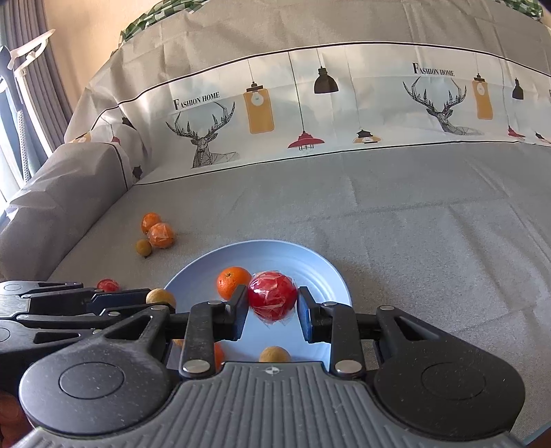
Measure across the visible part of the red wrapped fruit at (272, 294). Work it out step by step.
True size ≈ 2.9 cm
Endpoints: (272, 271), (272, 322)
Size in pixels = 322 - 271 = 51 px
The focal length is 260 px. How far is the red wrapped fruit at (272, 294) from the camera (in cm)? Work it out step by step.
Distance from the camera = focal length × true size / size in pixels = 260 × 2.9 / 51 = 14.8 cm
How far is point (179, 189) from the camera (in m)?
0.512
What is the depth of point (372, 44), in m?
0.454
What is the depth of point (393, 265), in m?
0.256
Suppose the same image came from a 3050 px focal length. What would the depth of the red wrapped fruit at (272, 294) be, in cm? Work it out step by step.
Distance from the camera = focal length × true size / size in pixels = 3050 × 2.9 / 51 = 173.4 cm
